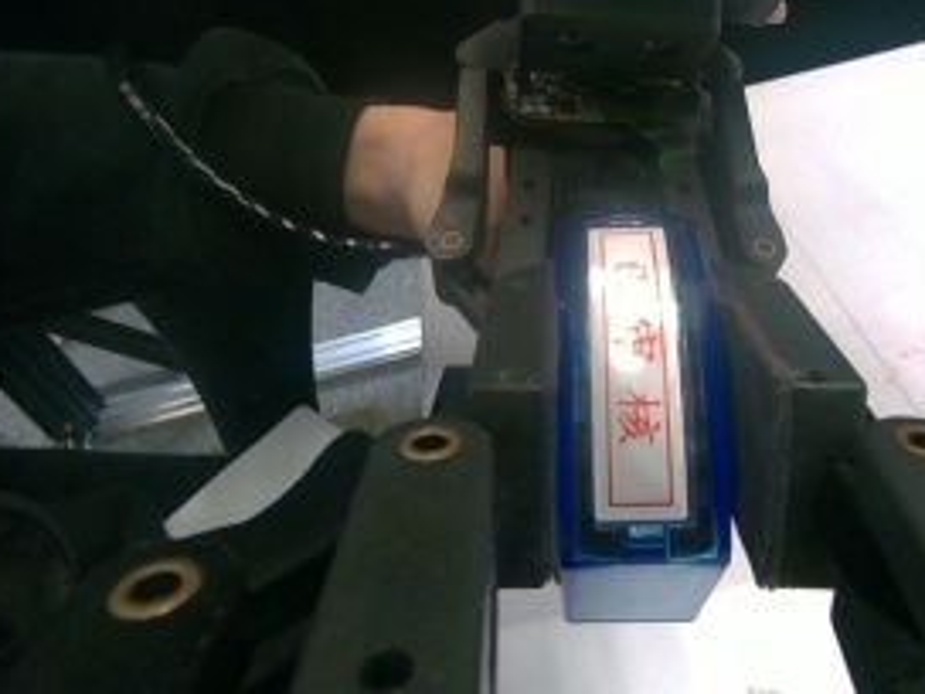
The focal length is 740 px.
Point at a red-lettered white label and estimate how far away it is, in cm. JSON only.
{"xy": [641, 474], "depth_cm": 8.3}
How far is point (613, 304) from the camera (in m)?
0.092
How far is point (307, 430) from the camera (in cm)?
41.8
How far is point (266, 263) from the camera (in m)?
0.312
